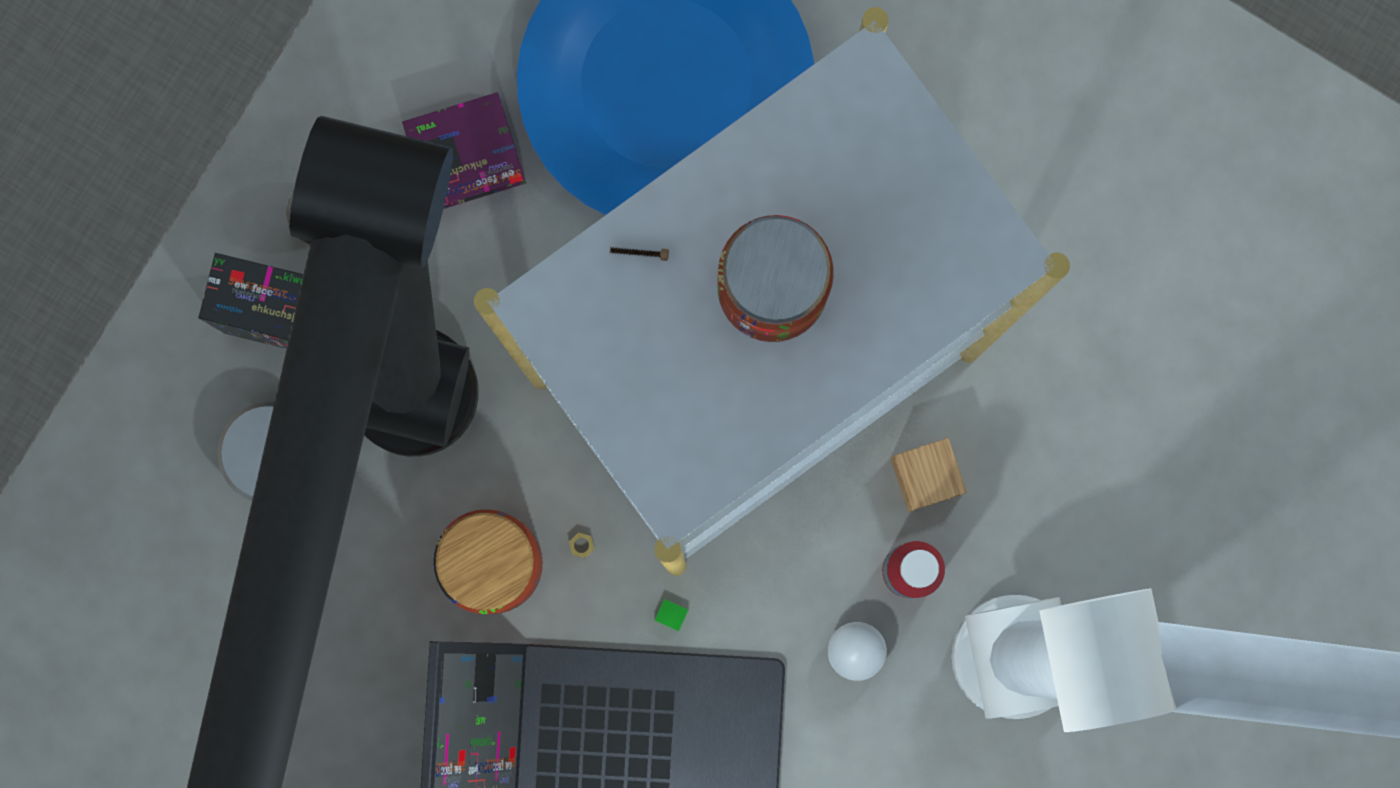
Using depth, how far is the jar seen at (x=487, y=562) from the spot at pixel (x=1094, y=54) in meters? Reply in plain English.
Between the jar seen at (x=487, y=562) and the spot at pixel (x=1094, y=54), the distance is 0.67 meters.
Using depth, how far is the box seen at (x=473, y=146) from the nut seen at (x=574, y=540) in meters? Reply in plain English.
Between the box seen at (x=473, y=146) and the nut seen at (x=574, y=540), the distance is 0.34 meters.
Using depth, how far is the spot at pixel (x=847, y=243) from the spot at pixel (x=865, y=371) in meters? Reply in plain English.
Between the spot at pixel (x=847, y=243) and the spot at pixel (x=865, y=371), the distance is 0.08 meters.
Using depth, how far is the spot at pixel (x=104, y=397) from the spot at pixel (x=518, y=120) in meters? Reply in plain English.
Between the spot at pixel (x=104, y=397) and the spot at pixel (x=518, y=120), the distance is 0.42 meters.
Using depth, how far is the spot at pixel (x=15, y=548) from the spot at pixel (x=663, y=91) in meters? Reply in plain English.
Between the spot at pixel (x=15, y=548) and the spot at pixel (x=663, y=91), the distance is 0.67 meters.
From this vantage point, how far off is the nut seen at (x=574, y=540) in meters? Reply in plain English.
The picture puts the nut seen at (x=574, y=540) at a depth of 2.82 meters.
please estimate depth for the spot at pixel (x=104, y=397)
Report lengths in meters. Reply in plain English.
The range from the camera to the spot at pixel (x=104, y=397) is 2.84 meters.
